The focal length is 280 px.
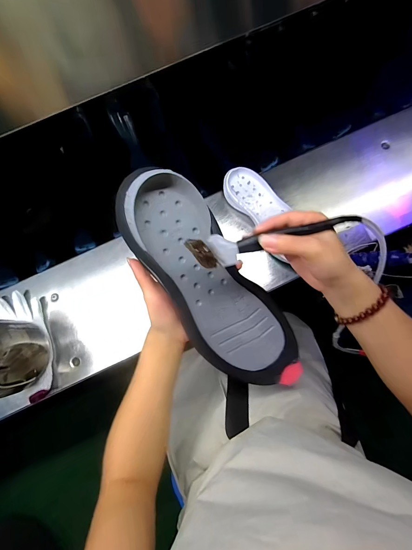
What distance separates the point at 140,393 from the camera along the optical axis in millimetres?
339

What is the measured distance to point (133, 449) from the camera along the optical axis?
321mm

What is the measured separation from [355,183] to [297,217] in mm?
400

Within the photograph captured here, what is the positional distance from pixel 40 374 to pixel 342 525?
0.508 metres

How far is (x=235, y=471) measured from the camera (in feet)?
0.819

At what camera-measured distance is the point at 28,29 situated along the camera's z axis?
0.462m

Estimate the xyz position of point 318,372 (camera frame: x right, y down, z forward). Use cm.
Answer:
(19.3, 16.8, 47.2)

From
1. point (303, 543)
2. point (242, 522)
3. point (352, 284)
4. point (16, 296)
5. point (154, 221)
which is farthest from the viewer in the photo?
point (16, 296)

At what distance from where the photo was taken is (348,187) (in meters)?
0.596

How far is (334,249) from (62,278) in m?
0.523

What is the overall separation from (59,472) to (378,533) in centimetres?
140.2

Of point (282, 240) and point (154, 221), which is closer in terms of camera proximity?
point (282, 240)

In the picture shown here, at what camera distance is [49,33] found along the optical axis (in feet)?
1.539

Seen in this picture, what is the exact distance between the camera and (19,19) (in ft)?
1.477

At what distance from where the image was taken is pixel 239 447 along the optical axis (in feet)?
0.935

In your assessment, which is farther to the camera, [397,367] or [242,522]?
[397,367]

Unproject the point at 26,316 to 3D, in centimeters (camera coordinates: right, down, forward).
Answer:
(-35.3, 8.1, 54.2)

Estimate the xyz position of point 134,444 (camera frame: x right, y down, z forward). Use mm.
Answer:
(-84, 198, 322)

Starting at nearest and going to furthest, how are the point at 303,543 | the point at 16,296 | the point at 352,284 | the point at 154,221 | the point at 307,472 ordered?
1. the point at 303,543
2. the point at 307,472
3. the point at 352,284
4. the point at 154,221
5. the point at 16,296

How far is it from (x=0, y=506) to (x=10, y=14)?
1.459 meters

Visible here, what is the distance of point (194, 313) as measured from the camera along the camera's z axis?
1.103 ft

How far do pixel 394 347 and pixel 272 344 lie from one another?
138 millimetres

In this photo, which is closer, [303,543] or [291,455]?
[303,543]
